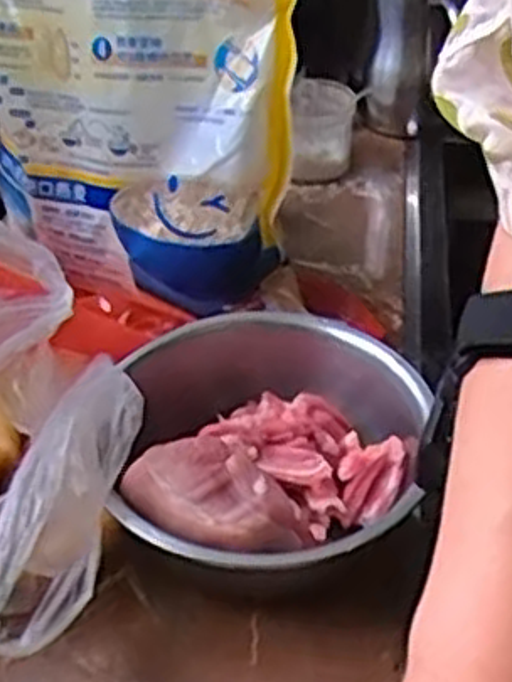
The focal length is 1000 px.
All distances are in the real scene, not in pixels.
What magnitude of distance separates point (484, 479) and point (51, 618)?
0.691 ft

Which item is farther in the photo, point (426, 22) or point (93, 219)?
point (426, 22)

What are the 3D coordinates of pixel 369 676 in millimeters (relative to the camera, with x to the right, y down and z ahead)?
(53, 155, 469)

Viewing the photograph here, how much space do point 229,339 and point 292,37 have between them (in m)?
0.17

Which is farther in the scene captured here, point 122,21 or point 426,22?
point 426,22

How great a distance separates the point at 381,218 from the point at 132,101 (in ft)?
1.45

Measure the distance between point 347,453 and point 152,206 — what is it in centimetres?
20.6

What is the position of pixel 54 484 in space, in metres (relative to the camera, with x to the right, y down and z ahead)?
(-0.087, 0.062, 0.431)

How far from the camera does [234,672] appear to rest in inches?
18.46

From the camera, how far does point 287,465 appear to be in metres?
0.52

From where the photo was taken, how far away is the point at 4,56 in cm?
63.7

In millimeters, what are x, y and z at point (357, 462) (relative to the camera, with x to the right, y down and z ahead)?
(54, 64, 534)

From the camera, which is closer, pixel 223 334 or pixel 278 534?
pixel 278 534

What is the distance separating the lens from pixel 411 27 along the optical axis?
2.893ft

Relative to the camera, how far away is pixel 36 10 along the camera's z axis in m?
0.61

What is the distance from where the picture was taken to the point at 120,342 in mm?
646

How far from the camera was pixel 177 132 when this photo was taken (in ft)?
1.97

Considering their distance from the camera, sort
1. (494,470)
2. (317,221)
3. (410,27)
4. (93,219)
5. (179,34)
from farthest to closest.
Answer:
1. (410,27)
2. (317,221)
3. (93,219)
4. (179,34)
5. (494,470)

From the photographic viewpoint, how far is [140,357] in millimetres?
558

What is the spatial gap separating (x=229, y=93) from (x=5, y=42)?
0.535 feet

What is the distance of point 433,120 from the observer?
91.7 centimetres

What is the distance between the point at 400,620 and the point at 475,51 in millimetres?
281

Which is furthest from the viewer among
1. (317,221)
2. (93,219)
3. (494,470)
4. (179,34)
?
(317,221)
